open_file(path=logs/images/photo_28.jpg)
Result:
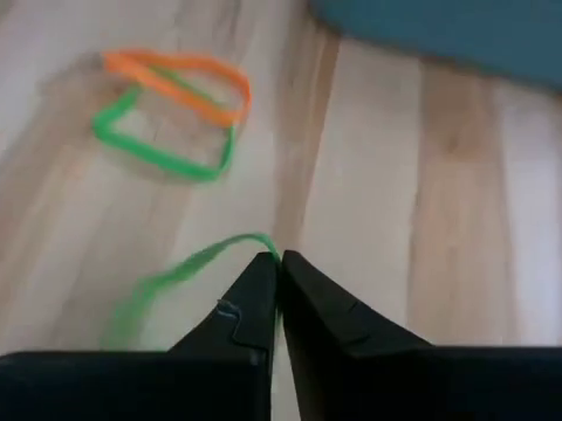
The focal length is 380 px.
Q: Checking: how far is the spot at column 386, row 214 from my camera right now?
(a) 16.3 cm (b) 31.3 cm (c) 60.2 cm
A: (a) 16.3 cm
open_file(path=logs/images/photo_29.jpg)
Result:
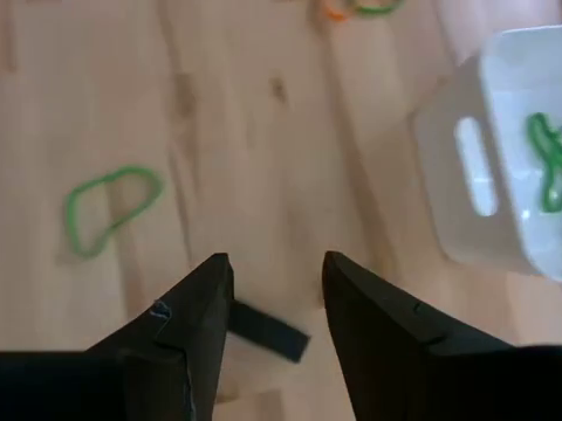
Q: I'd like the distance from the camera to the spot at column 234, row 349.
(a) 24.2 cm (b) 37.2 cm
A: (a) 24.2 cm
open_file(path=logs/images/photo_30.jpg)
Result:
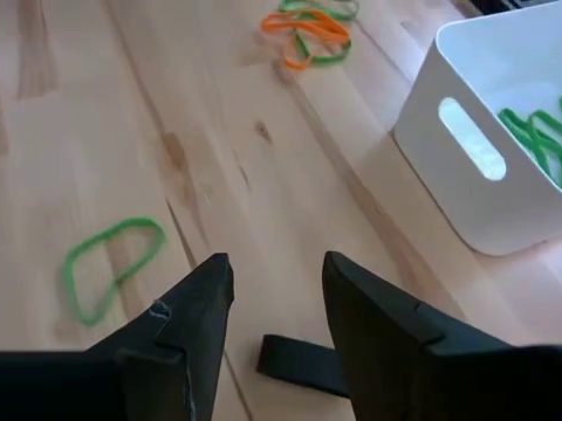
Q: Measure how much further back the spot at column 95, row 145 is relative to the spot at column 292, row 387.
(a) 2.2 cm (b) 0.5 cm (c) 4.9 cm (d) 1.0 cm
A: (c) 4.9 cm
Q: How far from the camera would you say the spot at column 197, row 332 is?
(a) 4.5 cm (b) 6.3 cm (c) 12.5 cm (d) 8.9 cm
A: (b) 6.3 cm
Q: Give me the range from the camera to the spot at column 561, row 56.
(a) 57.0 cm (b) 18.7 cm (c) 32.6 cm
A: (c) 32.6 cm
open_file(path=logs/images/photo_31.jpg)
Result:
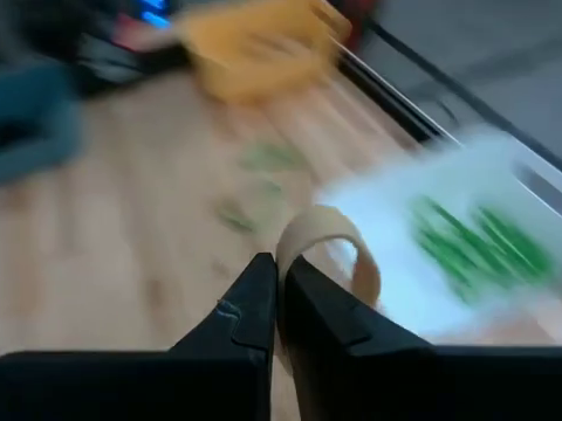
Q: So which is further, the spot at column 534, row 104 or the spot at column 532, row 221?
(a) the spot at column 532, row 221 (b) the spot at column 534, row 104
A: (b) the spot at column 534, row 104
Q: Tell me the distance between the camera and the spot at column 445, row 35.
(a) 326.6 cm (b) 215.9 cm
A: (b) 215.9 cm
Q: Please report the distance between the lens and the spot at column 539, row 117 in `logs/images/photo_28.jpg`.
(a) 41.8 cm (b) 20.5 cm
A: (b) 20.5 cm
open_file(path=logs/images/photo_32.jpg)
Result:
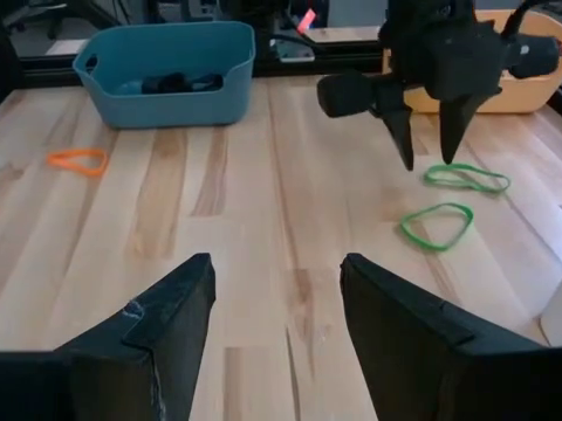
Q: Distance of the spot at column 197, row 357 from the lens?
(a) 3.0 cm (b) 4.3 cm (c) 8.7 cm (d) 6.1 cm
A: (c) 8.7 cm
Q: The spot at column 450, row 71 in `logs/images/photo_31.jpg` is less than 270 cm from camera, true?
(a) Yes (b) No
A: (a) Yes
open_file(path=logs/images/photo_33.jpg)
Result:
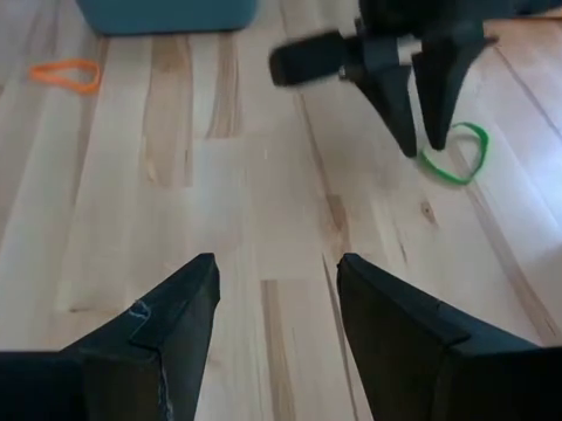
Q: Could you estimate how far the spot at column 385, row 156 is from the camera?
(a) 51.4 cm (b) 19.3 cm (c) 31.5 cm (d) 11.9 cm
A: (c) 31.5 cm
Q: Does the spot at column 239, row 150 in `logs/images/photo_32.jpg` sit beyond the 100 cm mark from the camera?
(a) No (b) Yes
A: (a) No
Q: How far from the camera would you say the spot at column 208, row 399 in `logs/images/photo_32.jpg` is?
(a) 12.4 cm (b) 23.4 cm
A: (b) 23.4 cm
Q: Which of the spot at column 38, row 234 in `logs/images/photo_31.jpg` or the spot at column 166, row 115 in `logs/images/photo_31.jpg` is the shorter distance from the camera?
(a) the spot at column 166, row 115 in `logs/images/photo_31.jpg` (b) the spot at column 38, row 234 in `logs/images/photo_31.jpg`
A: (b) the spot at column 38, row 234 in `logs/images/photo_31.jpg`
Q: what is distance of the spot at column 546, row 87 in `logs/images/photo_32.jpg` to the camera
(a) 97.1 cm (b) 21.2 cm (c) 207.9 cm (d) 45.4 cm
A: (d) 45.4 cm
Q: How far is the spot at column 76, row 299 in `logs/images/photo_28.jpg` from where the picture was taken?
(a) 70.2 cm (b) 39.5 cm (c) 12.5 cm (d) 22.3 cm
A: (c) 12.5 cm
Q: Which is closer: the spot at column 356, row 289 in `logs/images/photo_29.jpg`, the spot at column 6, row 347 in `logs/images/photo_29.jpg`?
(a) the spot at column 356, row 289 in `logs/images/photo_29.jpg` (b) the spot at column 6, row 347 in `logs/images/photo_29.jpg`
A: (a) the spot at column 356, row 289 in `logs/images/photo_29.jpg`
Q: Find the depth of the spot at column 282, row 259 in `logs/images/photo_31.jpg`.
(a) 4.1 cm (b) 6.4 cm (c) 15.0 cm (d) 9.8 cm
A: (d) 9.8 cm
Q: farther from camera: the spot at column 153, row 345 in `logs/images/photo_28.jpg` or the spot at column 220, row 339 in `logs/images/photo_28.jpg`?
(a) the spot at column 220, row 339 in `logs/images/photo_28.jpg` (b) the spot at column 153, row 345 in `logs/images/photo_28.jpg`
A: (b) the spot at column 153, row 345 in `logs/images/photo_28.jpg`
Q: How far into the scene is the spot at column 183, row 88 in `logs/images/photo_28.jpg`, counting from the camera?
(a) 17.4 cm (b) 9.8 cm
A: (a) 17.4 cm
